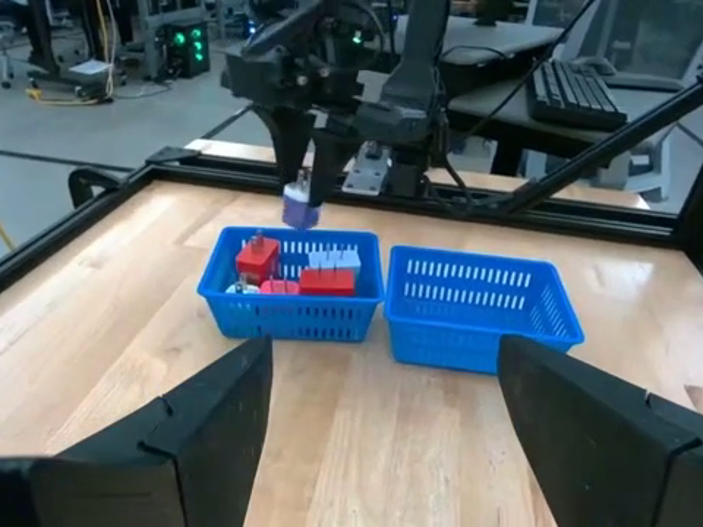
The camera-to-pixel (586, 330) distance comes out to 45.5 cm.
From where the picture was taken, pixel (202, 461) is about 6.7 cm away.
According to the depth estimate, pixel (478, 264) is 45.2 cm from the camera.
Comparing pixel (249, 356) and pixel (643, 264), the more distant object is pixel (643, 264).
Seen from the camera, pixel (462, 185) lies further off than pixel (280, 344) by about 22.5 cm.
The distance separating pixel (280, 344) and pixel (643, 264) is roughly 44.0 cm.
